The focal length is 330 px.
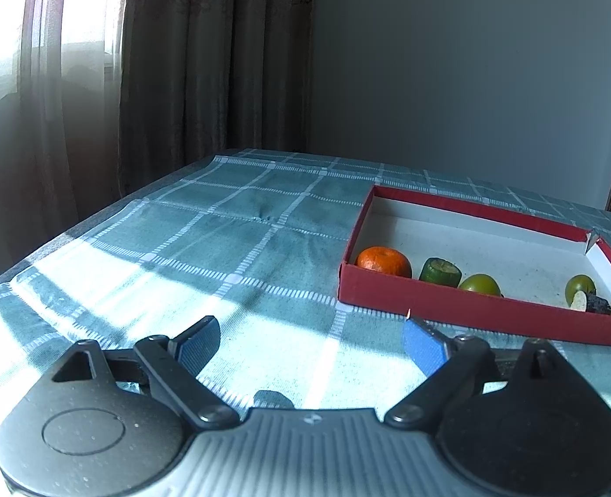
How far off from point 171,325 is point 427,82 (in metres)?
1.161

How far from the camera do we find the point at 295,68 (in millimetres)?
1137

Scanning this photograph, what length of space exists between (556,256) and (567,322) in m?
0.176

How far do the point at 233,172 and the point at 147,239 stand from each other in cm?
24.4

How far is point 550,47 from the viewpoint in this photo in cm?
71.7

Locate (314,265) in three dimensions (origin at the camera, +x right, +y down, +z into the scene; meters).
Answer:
(0.008, 0.015, 0.279)

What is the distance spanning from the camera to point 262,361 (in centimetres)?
18.3

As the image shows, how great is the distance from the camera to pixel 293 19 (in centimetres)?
103.4

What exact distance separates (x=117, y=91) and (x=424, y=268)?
0.701 meters

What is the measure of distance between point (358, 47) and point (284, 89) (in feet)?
1.093

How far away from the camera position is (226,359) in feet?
0.595

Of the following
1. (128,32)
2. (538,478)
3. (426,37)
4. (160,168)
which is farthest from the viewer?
(426,37)

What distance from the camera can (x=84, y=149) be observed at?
0.598 m

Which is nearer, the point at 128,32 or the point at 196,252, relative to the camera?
the point at 196,252

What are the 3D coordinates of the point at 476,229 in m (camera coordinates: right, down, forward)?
(0.203, -0.022, 0.352)

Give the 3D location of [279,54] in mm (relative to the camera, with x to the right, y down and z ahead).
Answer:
(-98, -691, 1021)

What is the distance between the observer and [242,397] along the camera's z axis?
15.8cm

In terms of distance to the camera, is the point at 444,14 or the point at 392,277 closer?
the point at 392,277

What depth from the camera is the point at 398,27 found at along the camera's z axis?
965mm

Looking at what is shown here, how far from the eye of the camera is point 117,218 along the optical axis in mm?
345

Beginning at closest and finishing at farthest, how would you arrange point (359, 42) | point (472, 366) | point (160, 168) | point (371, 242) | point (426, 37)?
1. point (472, 366)
2. point (371, 242)
3. point (160, 168)
4. point (426, 37)
5. point (359, 42)

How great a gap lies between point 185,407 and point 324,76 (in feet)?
4.362

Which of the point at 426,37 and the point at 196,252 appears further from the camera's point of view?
the point at 426,37
